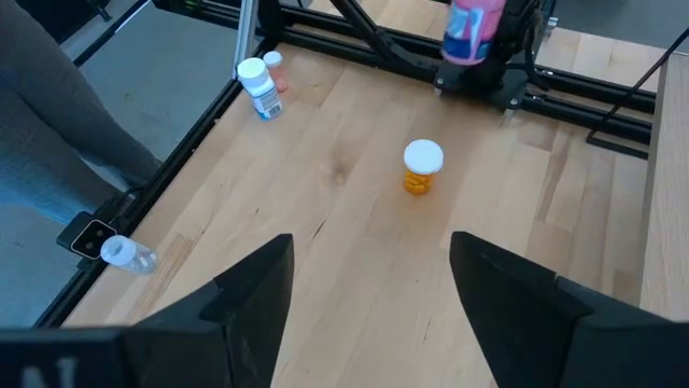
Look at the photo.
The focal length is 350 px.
(1) What's the camera depth reading for the white cap located at (423, 167)?
(A) 64cm
(B) 40cm
Solution: B
(2) What's the camera depth reading for point (638, 178)?
(A) 44cm
(B) 65cm
(C) 96cm
(D) 141cm
Solution: A
(3) What's the camera depth reading for point (479, 366)?
(A) 36cm
(B) 71cm
(C) 50cm
Solution: A
(4) What's the camera depth reading for point (588, 224)?
(A) 42cm
(B) 83cm
Solution: A
